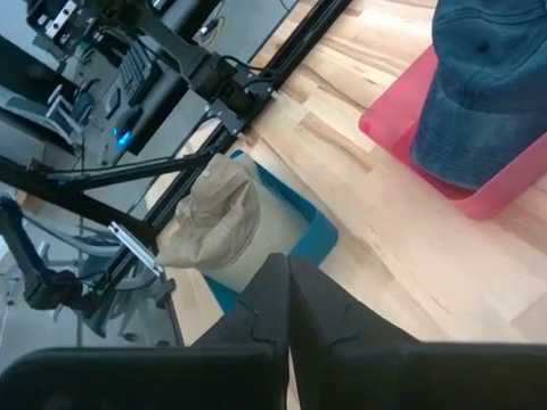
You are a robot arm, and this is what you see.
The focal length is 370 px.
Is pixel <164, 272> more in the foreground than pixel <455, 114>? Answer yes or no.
No

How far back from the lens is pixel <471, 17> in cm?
Roughly 38.0 centimetres

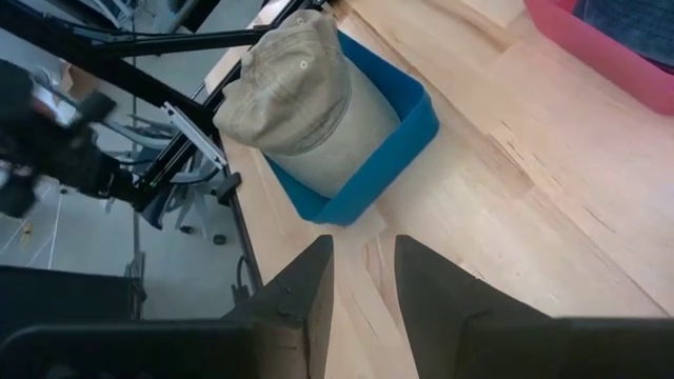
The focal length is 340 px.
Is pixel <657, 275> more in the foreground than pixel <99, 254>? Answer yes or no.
Yes

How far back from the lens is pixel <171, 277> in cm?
Roughly 215.3 centimetres

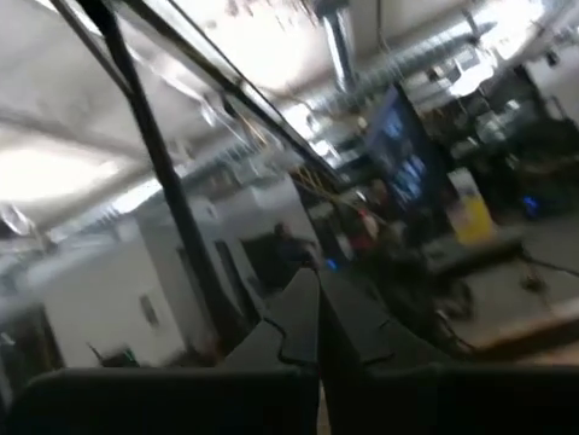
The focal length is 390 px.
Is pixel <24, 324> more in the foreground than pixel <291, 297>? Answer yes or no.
No

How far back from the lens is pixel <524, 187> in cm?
Roughly 532.1 centimetres

